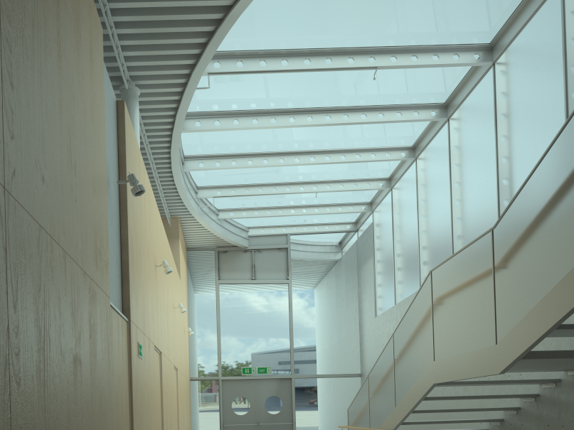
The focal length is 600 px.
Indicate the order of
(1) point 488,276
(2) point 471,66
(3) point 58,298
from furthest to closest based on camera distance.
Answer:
1. (2) point 471,66
2. (1) point 488,276
3. (3) point 58,298

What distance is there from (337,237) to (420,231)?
17.9ft

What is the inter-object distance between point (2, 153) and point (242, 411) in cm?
1419

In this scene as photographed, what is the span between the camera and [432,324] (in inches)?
260

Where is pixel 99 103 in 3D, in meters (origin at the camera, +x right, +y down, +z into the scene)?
(-1.37, -0.76, 4.91)

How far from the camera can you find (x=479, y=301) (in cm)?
545

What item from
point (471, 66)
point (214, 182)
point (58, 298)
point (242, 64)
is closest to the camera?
point (58, 298)

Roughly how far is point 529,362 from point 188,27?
503cm

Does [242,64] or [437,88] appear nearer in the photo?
[242,64]

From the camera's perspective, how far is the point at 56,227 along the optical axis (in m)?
3.28

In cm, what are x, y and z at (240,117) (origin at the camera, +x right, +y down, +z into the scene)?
(-75, -147, 1068)

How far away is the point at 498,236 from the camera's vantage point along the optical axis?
17.1ft

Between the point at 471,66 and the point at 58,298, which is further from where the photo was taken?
the point at 471,66

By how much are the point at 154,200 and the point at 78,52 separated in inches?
177

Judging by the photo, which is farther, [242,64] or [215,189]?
[215,189]

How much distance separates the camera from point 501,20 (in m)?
8.93

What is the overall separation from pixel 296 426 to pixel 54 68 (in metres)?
13.7

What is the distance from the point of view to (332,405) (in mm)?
15949

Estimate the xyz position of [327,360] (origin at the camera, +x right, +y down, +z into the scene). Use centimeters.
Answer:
(112, 388, 1634)

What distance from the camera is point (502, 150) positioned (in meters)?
8.91

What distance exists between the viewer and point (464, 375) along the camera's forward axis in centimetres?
559

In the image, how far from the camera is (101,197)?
465 centimetres

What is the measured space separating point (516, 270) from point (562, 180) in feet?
2.68
